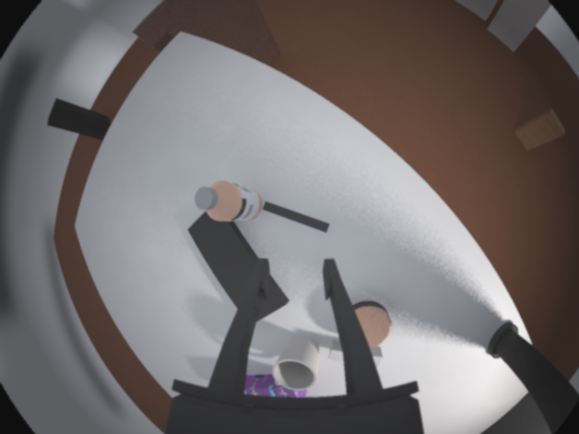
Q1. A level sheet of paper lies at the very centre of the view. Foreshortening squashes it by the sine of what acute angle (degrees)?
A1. 75

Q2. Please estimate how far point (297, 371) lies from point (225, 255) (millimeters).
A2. 261

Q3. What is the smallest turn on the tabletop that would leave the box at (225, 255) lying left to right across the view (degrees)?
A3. 53

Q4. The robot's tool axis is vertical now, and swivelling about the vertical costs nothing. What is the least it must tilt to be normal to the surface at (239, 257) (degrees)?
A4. 0

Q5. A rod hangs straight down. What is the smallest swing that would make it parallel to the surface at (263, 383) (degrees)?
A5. 1

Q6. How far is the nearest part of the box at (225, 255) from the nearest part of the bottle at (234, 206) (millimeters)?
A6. 12

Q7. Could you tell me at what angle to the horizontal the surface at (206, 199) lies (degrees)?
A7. 1

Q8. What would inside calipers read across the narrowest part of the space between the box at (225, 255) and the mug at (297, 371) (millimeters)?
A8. 68

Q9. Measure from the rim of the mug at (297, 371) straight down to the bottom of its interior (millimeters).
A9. 77

